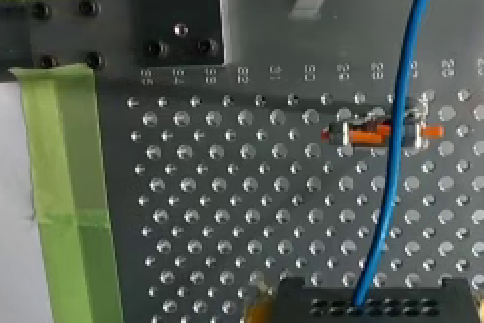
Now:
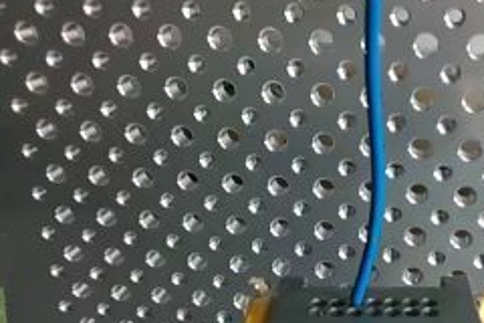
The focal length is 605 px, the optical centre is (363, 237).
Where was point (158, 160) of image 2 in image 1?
out of view
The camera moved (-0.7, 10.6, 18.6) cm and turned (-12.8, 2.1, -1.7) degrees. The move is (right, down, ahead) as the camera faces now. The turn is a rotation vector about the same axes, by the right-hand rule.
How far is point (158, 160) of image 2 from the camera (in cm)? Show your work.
Same point in image 1: out of view, so can't triangulate
Estimated depth ≈ 26.3 cm
